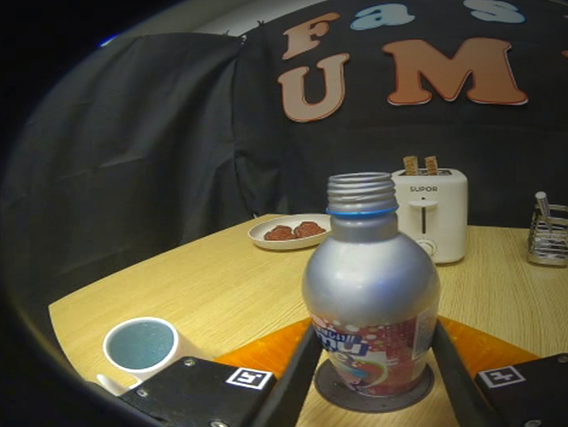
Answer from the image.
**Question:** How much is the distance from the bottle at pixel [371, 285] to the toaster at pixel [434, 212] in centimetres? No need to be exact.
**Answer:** 31 centimeters

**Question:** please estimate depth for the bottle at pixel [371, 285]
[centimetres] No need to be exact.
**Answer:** 9 centimeters

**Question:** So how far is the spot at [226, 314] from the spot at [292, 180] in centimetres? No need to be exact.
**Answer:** 70 centimeters

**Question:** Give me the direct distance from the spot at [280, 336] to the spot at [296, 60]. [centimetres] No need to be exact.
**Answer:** 95 centimeters

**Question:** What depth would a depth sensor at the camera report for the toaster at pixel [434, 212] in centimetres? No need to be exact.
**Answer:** 34 centimeters

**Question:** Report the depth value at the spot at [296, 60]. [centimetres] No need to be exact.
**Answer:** 78 centimeters

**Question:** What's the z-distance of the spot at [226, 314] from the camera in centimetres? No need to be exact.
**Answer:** 33 centimeters

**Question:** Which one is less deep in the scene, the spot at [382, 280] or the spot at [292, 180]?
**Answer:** the spot at [382, 280]

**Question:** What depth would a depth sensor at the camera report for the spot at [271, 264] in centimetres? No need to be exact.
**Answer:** 48 centimeters

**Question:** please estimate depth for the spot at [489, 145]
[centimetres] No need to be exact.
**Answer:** 48 centimeters

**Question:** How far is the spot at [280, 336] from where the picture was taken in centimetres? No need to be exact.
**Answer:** 13 centimeters

